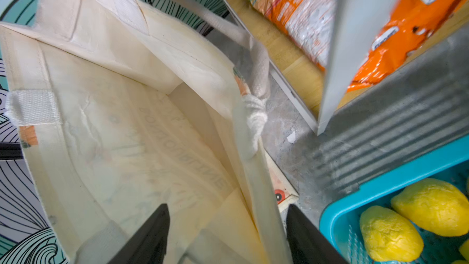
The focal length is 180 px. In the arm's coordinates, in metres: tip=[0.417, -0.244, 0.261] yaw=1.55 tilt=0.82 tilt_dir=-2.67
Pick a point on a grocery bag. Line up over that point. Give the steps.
Grocery bag: at (113, 112)
Spot straight below the gripper: (287, 172)
Error right in the picture ≈ -0.194 m
Error up in the picture ≈ 0.084 m
Picture right, in the arm's axes = (cos(yaw), sin(yaw)) = (cos(1.55), sin(1.55)) = (0.021, 1.000)
Picture up, in the arm's axes = (-sin(yaw), cos(yaw)) = (-1.000, 0.021)
Move = error right * picture right + error up * picture up = -0.194 * (0.021, 1.000) + 0.084 * (-1.000, 0.021) = (-0.088, -0.192) m
Target = tip + move = (0.417, -0.244) + (-0.088, -0.192) = (0.329, -0.436) m
Distance to move = sqrt((-0.088)^2 + (-0.192)^2) = 0.211 m
Lined up before the move (within 0.02 m)? 0.211 >= 0.02, so no
